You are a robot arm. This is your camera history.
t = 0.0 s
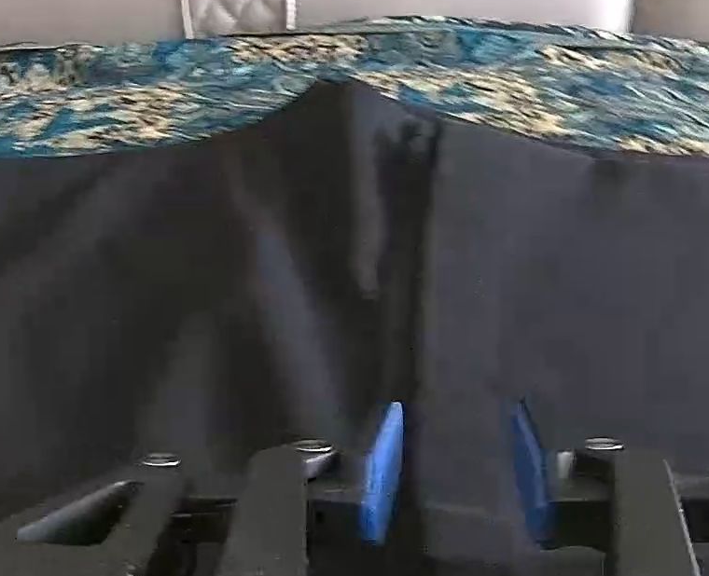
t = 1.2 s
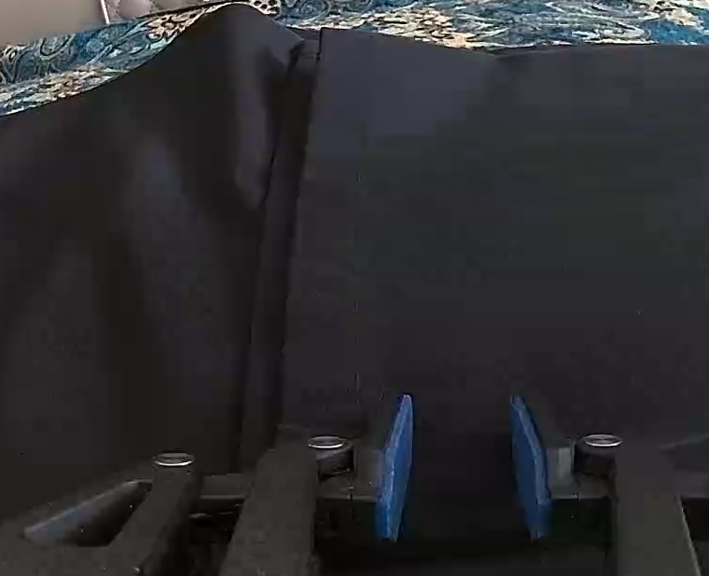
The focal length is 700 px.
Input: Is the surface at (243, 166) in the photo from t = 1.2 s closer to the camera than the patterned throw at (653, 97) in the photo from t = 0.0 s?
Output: Yes.
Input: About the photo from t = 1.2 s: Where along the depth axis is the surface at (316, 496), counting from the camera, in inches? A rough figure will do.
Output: Around 4 inches.
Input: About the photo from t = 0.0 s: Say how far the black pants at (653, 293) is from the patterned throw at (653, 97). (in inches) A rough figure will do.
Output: Around 8 inches.
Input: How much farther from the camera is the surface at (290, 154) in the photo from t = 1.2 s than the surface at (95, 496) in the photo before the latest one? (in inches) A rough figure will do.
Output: 6 inches.
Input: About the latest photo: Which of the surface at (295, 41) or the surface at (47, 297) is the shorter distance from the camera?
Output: The surface at (47, 297).
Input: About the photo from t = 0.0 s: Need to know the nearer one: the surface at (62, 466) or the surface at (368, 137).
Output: The surface at (62, 466).
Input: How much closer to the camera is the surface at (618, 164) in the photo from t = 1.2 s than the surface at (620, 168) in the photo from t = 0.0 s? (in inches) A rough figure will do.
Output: 3 inches.
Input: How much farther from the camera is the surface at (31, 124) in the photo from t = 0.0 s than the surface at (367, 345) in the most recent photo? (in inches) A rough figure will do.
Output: 9 inches.
